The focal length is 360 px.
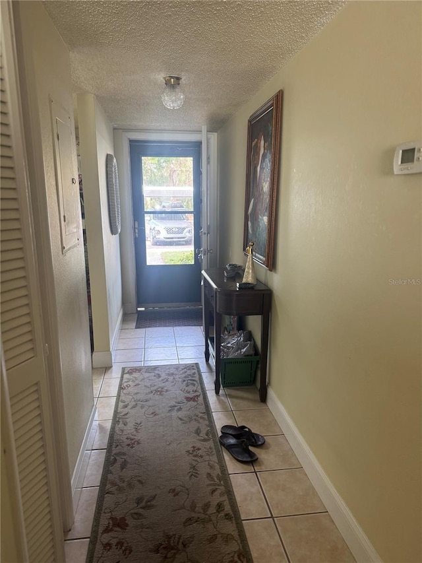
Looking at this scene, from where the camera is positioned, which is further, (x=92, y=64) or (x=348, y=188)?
(x=92, y=64)

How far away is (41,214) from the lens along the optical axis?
4.49 ft

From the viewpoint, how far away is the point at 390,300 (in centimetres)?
123

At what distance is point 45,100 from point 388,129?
1334mm

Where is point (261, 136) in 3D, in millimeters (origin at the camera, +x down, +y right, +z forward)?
(-1013, 352, 2545)

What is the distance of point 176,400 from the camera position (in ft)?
8.66

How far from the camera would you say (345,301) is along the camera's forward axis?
4.98 feet

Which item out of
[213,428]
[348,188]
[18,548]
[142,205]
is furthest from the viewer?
[142,205]

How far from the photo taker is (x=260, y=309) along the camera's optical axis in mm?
2504

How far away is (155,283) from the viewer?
479 centimetres

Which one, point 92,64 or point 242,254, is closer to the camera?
point 92,64

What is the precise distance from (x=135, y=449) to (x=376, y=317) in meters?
1.57

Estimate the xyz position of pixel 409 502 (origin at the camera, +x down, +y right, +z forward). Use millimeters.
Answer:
(713, 642, 1177)

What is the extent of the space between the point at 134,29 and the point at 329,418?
1990 mm

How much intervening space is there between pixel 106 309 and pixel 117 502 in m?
1.64

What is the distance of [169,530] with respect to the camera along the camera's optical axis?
1.59 meters

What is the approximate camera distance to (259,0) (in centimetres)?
140

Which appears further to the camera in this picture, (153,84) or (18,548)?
(153,84)

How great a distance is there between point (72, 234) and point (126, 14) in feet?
3.34

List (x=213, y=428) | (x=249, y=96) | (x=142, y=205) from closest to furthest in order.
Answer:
(x=213, y=428) < (x=249, y=96) < (x=142, y=205)

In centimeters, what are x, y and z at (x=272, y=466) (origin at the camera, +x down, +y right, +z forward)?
(101, 34, 200)

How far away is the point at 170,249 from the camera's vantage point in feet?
15.5

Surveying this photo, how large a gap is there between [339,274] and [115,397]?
1.91 m
